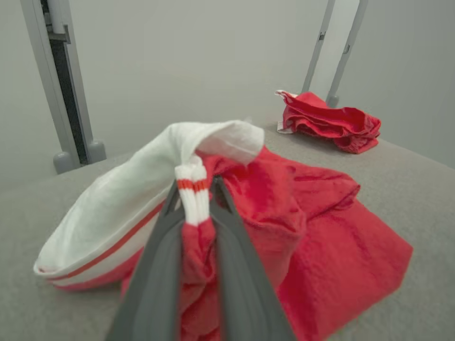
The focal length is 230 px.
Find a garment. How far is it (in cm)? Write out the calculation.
Location: (342, 124)
Opposite edges: (285, 106), (376, 138)
Span in the image = √((376 − 285)² + (138 − 106)²) = 96 px
Physical span ≈ 15.4 cm
Distance = focal length × physical span ÷ span in the image = 230 × 15.4 ÷ 96 = 36.9 cm
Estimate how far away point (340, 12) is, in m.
0.947
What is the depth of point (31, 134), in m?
0.483
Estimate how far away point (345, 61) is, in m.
1.014
